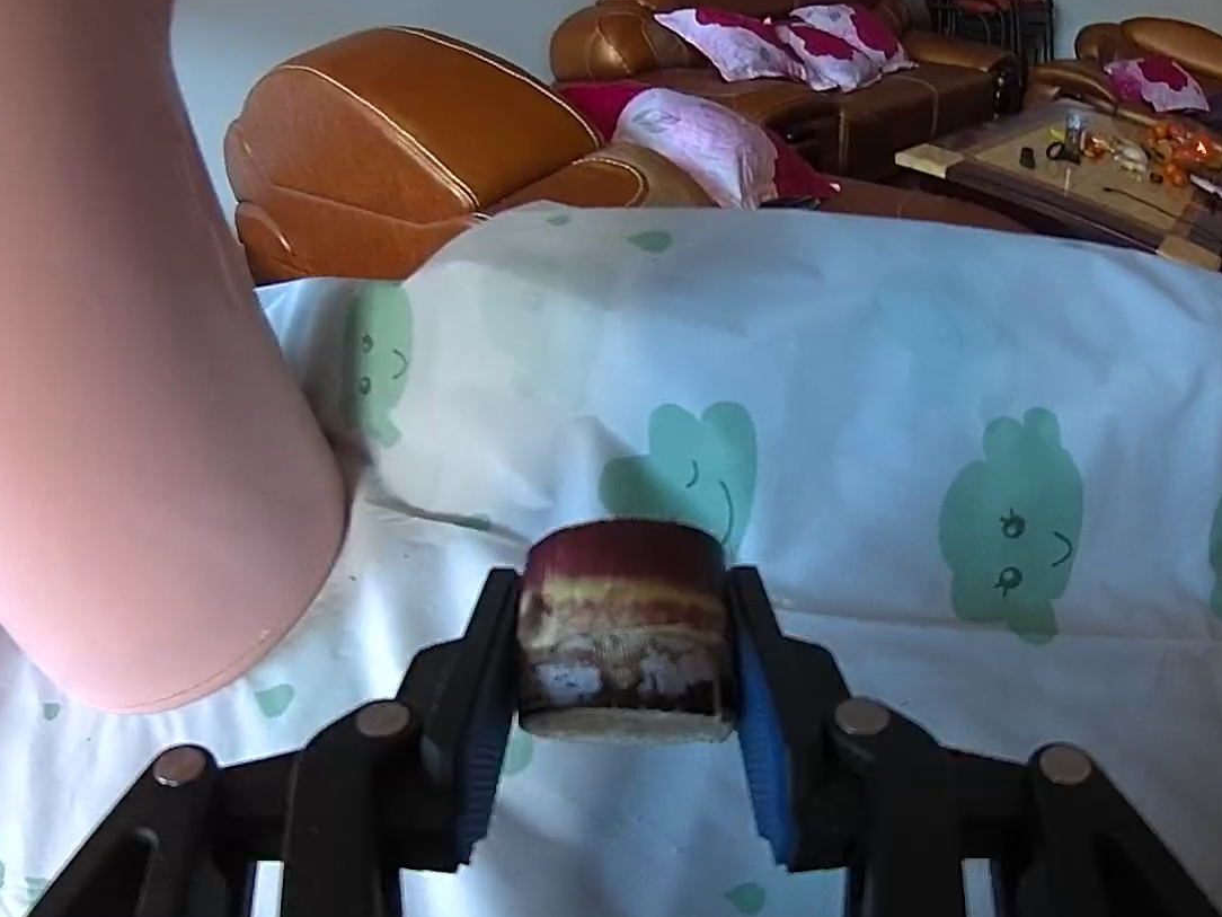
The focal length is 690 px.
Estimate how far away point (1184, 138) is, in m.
1.413
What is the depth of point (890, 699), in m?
0.150
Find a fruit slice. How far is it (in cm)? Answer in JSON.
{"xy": [621, 620], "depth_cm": 9.4}
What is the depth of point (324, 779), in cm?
6.5
